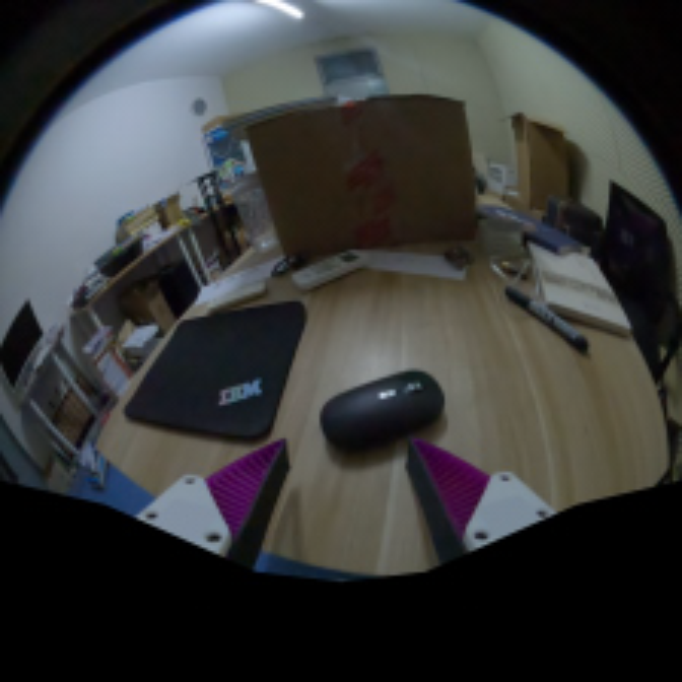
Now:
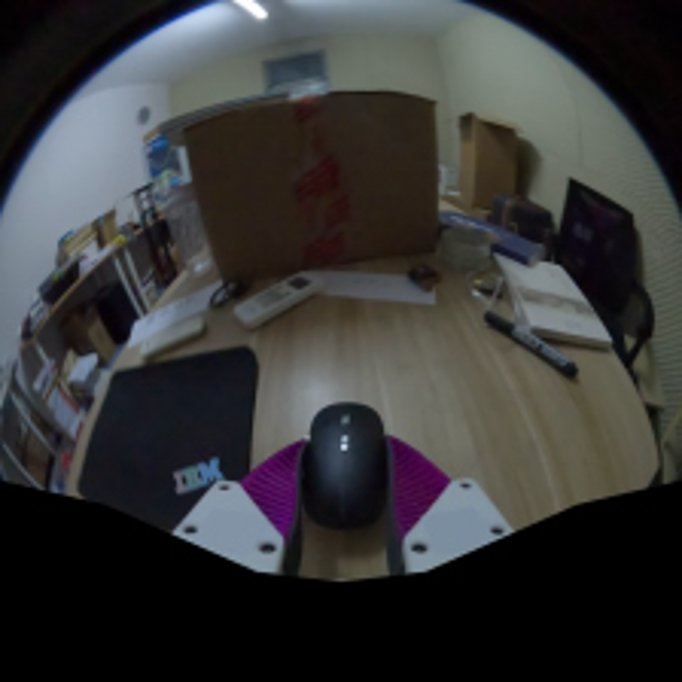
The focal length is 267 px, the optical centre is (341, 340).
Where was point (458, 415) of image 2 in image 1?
[463, 364]
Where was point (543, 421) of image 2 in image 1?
[545, 383]
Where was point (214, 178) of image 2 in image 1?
[277, 168]
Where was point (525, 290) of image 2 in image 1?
[549, 274]
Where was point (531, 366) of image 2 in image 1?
[542, 336]
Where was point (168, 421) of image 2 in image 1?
[225, 355]
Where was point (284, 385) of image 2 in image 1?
[325, 331]
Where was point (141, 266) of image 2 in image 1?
[206, 248]
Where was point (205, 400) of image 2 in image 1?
[259, 340]
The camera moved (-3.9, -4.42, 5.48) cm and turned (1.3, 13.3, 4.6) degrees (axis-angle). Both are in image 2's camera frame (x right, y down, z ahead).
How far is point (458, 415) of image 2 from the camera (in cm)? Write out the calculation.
Same point in image 1: (463, 364)
Lens distortion: too large to triangulate
Estimated depth: about 21.5 cm
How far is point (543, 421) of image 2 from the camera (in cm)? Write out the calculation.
Same point in image 1: (545, 383)
Lens distortion: too large to triangulate
Estimated depth: about 18.9 cm
